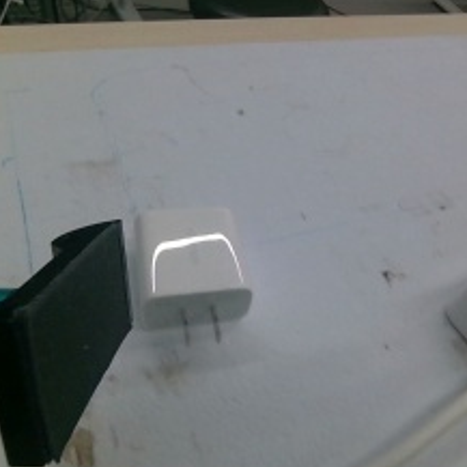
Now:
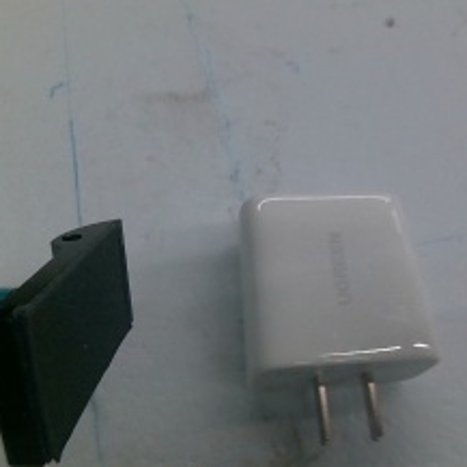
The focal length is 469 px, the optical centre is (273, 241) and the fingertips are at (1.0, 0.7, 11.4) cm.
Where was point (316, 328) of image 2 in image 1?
[178, 276]
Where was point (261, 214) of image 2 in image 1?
[145, 220]
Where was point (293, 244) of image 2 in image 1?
[165, 234]
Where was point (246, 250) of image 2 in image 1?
[137, 240]
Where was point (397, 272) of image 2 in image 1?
[227, 246]
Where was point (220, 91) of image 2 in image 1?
[123, 159]
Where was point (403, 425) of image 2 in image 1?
[241, 341]
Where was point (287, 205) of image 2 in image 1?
[161, 214]
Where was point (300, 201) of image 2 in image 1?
[169, 212]
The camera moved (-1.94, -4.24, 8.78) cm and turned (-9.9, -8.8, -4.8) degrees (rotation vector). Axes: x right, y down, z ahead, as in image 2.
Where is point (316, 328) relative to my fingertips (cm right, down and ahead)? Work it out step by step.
Match in image 1: (178, 276)
Lens distortion: small
With the camera's turn undone = (178, 276) rotated by (9.9, 8.8, 4.8) degrees = (252, 190)
Disparity in y = 190 - 328 = -138 px
Pixels from centre = 190 - 241 = -51 px
Depth = (focal length × move down - pixels from centre × move ahead) / disparity = (469 × (-4.24) - (-51) × 8.78) / (-138) = (-1988.56 - (-447.78)) / (-138) = -1540.78 / (-138) = 11.2 cm
Right of the camera = (x - centre x) × depth / focal length = (316 - 273) × 11.2 / 469 = 1.0 cm
Down from the camera = (y - centre y) × depth / focal length = (328 - 241) × 11.2 / 469 = 2.1 cm
Offset = (right, down, depth) - fingertips = (1.0, 2.1, 11.2) - (1.0, 0.7, 11.4) = (0.0, 1.4, -0.2) cm
Between the fingers? maybe
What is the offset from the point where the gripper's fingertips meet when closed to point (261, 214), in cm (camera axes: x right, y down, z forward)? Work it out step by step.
Match in image 1: (145, 220)
Lens distortion: small
With the camera's turn undone = (145, 220) rotated by (9.9, 8.8, 4.8) degrees = (223, 131)
Disparity in y = 131 - 214 = -83 px
Pixels from centre = 131 - 241 = -110 px
Depth = (focal length × move down - pixels from centre × move ahead) / disparity = (469 × (-4.24) - (-110) × 8.78) / (-83) = (-1988.56 - (-965.8)) / (-83) = -1022.76 / (-83) = 12.3 cm
Right of the camera = (x - centre x) × depth / focal length = (261 - 273) × 12.3 / 469 = -0.3 cm
Down from the camera = (y - centre y) × depth / focal length = (214 - 241) × 12.3 / 469 = -0.7 cm
Offset = (right, down, depth) - fingertips = (-0.3, -0.7, 12.3) - (1.0, 0.7, 11.4) = (-1.3, -1.4, 0.9) cm
Between the fingers? maybe
